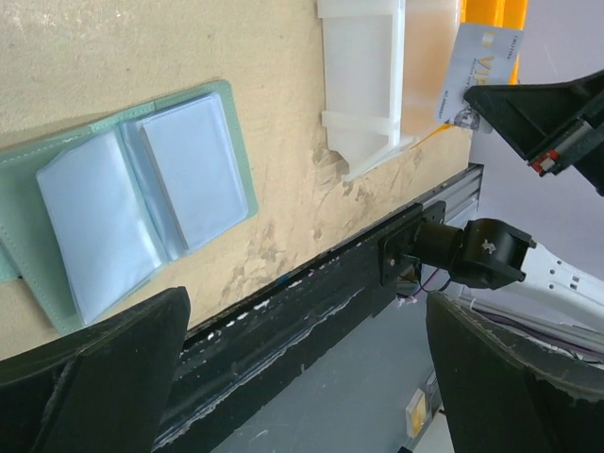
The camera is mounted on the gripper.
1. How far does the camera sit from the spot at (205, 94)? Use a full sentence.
The spot at (205, 94) is at a depth of 26.7 centimetres.
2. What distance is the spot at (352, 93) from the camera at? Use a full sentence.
The estimated depth of the spot at (352, 93) from the camera is 34.6 centimetres.
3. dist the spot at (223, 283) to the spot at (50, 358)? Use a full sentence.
The 3D distance between the spot at (223, 283) and the spot at (50, 358) comes to 24.9 centimetres.
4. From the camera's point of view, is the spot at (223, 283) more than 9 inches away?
Yes
